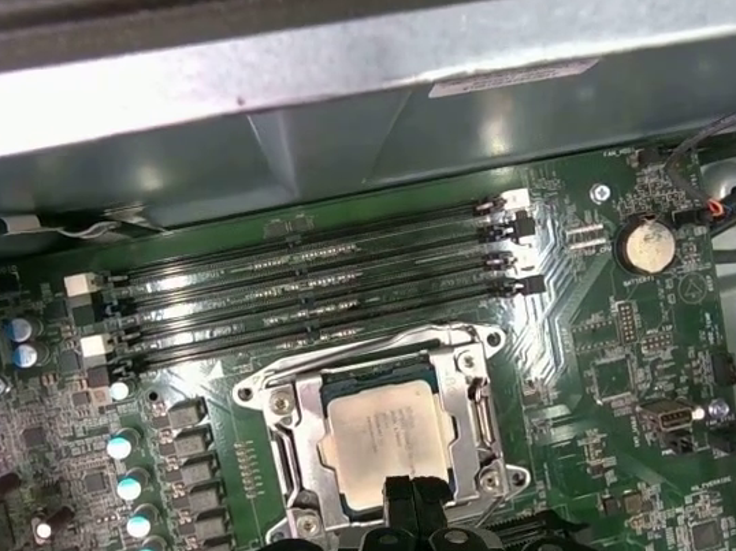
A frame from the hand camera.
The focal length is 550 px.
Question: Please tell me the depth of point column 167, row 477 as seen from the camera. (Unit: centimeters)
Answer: 19 centimeters.

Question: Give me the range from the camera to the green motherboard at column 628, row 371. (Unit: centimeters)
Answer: That's 21 centimeters.

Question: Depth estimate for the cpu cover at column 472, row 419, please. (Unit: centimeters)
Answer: It's roughly 20 centimeters from the lens.

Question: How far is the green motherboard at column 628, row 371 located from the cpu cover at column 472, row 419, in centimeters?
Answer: About 7 centimeters.

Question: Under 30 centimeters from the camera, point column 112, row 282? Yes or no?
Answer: Yes

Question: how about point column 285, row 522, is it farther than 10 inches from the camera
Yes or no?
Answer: No

